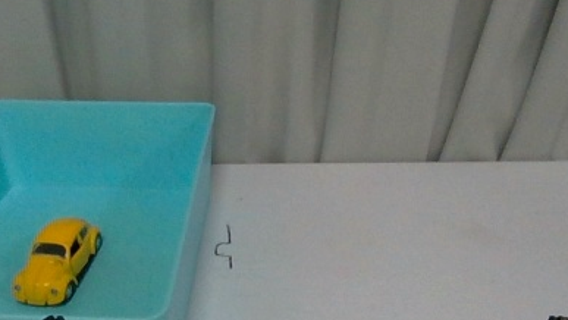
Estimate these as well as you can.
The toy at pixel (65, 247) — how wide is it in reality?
~4.6 centimetres
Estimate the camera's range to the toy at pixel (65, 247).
~46.4 centimetres
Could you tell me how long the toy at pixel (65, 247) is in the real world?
~8.1 centimetres
